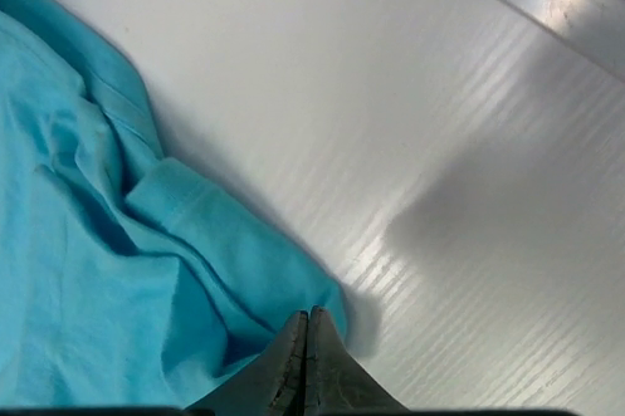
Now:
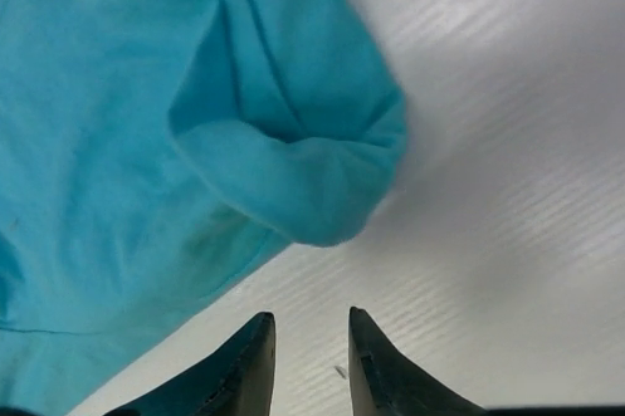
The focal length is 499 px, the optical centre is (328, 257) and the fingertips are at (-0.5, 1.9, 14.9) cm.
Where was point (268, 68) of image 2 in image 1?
[227, 298]
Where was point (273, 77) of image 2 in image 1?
[233, 302]
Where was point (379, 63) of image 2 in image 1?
[310, 269]
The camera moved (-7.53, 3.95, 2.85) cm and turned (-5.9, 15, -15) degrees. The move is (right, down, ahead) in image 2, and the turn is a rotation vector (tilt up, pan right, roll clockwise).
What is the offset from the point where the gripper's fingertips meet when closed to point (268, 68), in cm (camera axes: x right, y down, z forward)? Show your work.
Same point in image 1: (227, 298)
Lens distortion: small
Corrected for the turn = (227, 298) rotated by (5.9, -15, 15) degrees = (80, 200)
Disparity in x = 80 - 268 = -188 px
Pixels from centre = 80 - 328 = -248 px
Depth = (focal length × move right - pixels from centre × move ahead) / disparity = (499 × (-7.53) - (-248) × 2.85) / (-188) = (-3757.47 - (-706.8)) / (-188) = -3050.67 / (-188) = 16.2 cm
Right of the camera = (x - centre x) × depth / focal length = (268 - 328) × 16.2 / 499 = -1.9 cm
Down from the camera = (y - centre y) × depth / focal length = (68 - 257) × 16.2 / 499 = -6.1 cm
From the fingertips = (right, down, depth) - fingertips = (-1.9, -6.1, 16.2) - (-0.5, 1.9, 14.9) = (-1.4, -8.0, 1.3) cm
Between the fingers? no
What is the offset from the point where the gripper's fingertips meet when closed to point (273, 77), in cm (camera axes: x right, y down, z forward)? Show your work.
Same point in image 1: (233, 302)
Lens distortion: small
Corrected for the turn = (233, 302) rotated by (5.9, -15, 15) degrees = (86, 206)
Disparity in x = 86 - 273 = -187 px
Pixels from centre = 86 - 328 = -242 px
Depth = (focal length × move right - pixels from centre × move ahead) / disparity = (499 × (-7.53) - (-242) × 2.85) / (-187) = (-3757.47 - (-689.7)) / (-187) = -3067.77 / (-187) = 16.4 cm
Right of the camera = (x - centre x) × depth / focal length = (273 - 328) × 16.4 / 499 = -1.8 cm
Down from the camera = (y - centre y) × depth / focal length = (77 - 257) × 16.4 / 499 = -5.9 cm
From the fingertips = (right, down, depth) - fingertips = (-1.8, -5.9, 16.4) - (-0.5, 1.9, 14.9) = (-1.3, -7.8, 1.5) cm
Between the fingers? no
